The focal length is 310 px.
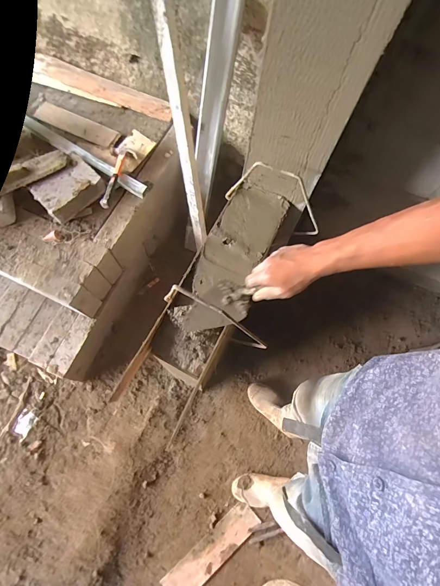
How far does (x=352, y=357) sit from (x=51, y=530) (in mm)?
1303

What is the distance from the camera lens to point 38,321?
45.68 inches

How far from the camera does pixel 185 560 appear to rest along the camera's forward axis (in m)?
1.09

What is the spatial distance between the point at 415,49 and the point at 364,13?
0.41 m

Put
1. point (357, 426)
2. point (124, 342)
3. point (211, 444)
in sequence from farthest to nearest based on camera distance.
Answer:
point (124, 342)
point (211, 444)
point (357, 426)

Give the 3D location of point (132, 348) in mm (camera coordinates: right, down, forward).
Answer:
(-391, 247, 1400)

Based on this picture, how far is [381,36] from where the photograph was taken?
41.5 cm

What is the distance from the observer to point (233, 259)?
0.72m

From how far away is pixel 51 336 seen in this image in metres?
1.14

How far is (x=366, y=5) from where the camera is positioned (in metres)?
0.39

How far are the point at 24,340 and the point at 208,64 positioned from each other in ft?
3.60

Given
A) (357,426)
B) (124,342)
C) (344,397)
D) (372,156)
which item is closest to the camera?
(357,426)

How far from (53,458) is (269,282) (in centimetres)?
113.4

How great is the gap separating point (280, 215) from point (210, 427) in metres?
0.89

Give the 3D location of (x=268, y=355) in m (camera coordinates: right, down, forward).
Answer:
(0.207, 0.264, 1.326)

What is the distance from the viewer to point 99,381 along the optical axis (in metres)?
1.26

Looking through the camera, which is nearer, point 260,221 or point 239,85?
point 260,221

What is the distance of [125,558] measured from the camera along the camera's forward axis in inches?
42.10

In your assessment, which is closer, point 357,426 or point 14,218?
point 357,426

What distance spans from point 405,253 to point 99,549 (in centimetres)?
130.4

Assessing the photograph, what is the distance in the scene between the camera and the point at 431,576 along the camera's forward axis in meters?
0.22

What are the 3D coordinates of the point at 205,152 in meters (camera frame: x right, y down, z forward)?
(-0.051, -0.500, 1.112)

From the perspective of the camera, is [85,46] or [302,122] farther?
[85,46]
